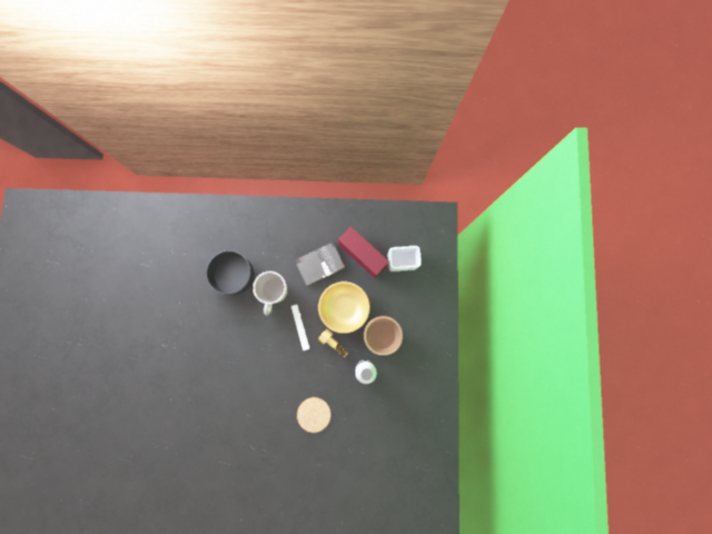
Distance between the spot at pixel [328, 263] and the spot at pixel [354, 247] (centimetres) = 10.2cm
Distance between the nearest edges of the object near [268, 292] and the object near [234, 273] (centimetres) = 2.3cm
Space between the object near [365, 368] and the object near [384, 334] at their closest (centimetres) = 2.8cm
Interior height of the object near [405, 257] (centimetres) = 5.3cm
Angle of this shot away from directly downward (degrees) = 8 deg
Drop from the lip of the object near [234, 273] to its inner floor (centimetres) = 6.3cm
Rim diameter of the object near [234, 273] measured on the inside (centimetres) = 11.6cm
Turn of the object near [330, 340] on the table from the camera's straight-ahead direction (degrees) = 51 deg
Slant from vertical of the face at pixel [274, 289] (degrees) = 90 deg
